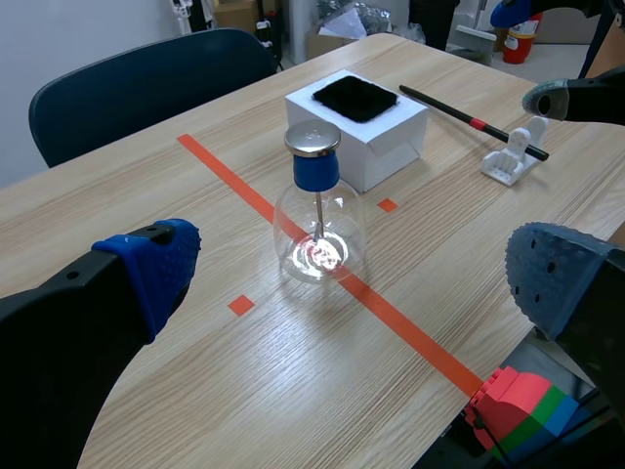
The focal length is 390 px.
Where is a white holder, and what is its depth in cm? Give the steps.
Location: (506, 165)
Edges: (493, 177), (546, 127)
Size in the image = √((546 − 493)² + (177 − 127)²) = 73 px
Physical size ≈ 9.3 cm
Depth = focal length × physical size ÷ size in the image = 390 × 9.3 ÷ 73 = 49.7 cm
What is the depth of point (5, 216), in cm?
49.1
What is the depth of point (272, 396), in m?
0.327
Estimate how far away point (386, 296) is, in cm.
39.1
